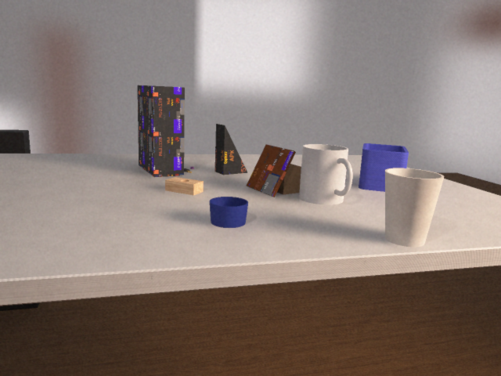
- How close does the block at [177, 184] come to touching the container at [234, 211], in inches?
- 5.6 inches
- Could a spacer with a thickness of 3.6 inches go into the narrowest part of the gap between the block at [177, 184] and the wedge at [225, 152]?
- yes
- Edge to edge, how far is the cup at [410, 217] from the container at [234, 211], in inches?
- 7.9 inches
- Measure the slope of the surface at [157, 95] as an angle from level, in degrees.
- 90 deg
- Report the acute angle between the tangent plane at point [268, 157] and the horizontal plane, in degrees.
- 62 deg
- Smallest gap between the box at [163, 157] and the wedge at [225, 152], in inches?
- 3.5 inches
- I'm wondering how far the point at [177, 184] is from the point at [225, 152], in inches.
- 8.4 inches
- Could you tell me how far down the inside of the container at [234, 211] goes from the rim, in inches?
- 1.1 inches
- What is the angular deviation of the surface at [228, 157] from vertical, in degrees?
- 0 deg
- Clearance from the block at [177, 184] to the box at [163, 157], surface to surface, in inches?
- 4.1 inches
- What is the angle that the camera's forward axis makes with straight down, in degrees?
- 77 deg
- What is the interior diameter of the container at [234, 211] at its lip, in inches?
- 2.2 inches
